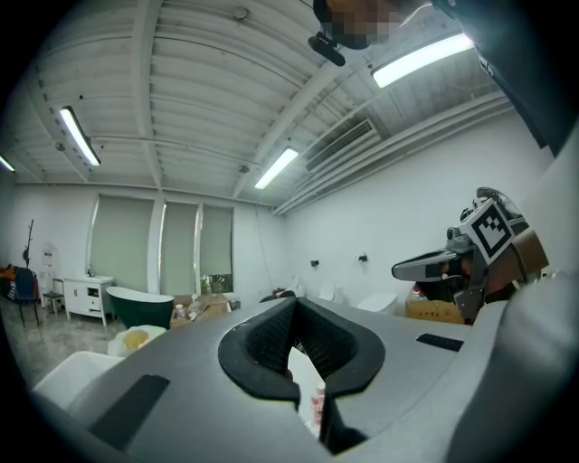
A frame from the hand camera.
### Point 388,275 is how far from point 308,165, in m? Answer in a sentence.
I'd say 2.3 metres.

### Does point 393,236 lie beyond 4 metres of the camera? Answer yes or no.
No

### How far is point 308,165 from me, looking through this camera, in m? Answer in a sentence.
It's about 2.2 metres away.

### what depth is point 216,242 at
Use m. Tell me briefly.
Roughly 3.0 metres.

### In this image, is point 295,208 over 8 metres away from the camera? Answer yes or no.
No

